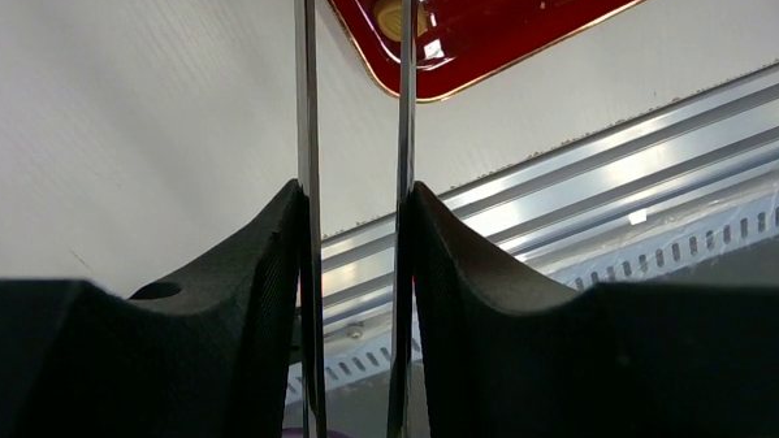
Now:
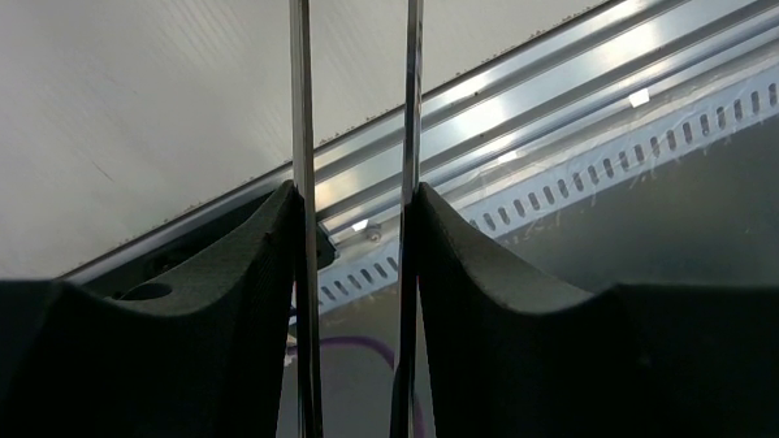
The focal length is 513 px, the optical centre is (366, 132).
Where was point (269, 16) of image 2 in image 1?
[267, 123]
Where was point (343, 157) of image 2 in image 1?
[332, 257]
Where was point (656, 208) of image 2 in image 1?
hidden
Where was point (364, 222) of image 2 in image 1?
[346, 320]
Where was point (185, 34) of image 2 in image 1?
[178, 135]
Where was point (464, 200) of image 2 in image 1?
hidden
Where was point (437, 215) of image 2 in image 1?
on the gripper
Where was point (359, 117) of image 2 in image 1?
[350, 222]
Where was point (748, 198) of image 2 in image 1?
hidden
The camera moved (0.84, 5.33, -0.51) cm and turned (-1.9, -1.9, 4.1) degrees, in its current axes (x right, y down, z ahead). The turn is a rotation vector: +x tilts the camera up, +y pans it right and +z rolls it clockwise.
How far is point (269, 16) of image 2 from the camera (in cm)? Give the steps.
In image 1: (267, 123)
Lens distortion: small
With the camera's turn undone = (267, 123) rotated by (1.9, 1.9, -4.1) degrees = (283, 113)
Disparity in y = 113 - 16 = 97 px
Pixels from centre = 113 - 132 = -19 px
Depth = (focal length × move down - pixels from centre × move ahead) / disparity = (513 × 5.33 - (-19) × (-0.51)) / 97 = (2734.29 - 9.69) / 97 = 2724.6 / 97 = 28.1 cm
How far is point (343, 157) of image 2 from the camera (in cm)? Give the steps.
In image 1: (332, 257)
Lens distortion: small
With the camera's turn undone = (332, 257) rotated by (1.9, 1.9, -4.1) degrees = (358, 240)
Disparity in y = 240 - 157 = 83 px
Pixels from centre = 240 - 132 = 108 px
Depth = (focal length × move down - pixels from centre × move ahead) / disparity = (513 × 5.33 - 108 × (-0.51)) / 83 = (2734.29 - (-55.08)) / 83 = 2789.37 / 83 = 33.6 cm
